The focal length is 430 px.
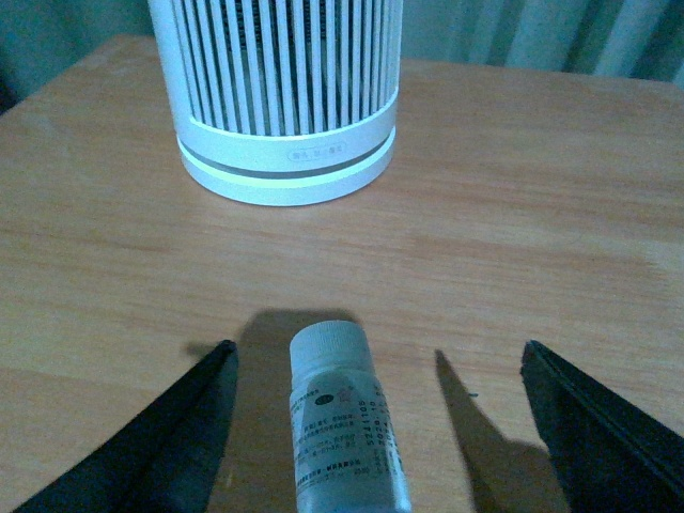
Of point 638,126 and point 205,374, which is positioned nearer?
point 205,374

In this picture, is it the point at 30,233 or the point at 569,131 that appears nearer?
the point at 30,233

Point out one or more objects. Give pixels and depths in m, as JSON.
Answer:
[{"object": "medicine bottle", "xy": [342, 429], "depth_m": 0.116}, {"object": "white ribbed appliance", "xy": [282, 97], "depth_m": 0.190}]

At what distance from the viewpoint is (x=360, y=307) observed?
17.7cm

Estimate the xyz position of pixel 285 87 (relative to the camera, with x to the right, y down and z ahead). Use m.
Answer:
(-0.025, -0.076, 0.185)

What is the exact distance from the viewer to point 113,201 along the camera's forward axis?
0.22 m

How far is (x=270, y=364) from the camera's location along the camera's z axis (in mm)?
158

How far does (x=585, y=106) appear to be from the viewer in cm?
31.9

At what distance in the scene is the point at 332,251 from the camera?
0.656 ft

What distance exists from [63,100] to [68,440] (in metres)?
0.26

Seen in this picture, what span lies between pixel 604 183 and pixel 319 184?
16.8 cm

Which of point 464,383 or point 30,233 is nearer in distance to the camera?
point 464,383

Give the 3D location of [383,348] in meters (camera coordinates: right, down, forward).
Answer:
(0.016, 0.034, 0.164)

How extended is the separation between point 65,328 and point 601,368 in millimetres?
209

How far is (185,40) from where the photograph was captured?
0.18 metres

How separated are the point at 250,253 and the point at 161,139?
12.4 centimetres

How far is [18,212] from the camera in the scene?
215mm

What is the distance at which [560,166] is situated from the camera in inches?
10.16
